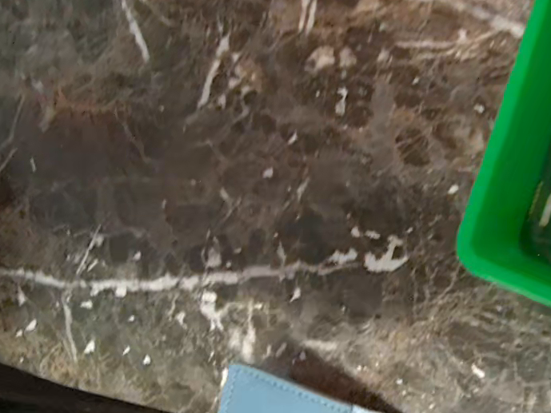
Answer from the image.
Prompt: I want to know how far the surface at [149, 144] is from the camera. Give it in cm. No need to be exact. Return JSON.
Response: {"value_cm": 34}

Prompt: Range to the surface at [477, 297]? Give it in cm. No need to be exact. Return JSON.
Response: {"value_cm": 20}

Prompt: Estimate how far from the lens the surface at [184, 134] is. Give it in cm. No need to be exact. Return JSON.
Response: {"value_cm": 33}

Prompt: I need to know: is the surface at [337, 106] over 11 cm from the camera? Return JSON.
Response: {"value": true}

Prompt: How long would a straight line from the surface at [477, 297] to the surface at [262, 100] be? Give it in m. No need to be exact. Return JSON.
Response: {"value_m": 0.15}

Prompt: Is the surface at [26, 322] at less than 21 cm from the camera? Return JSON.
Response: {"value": false}

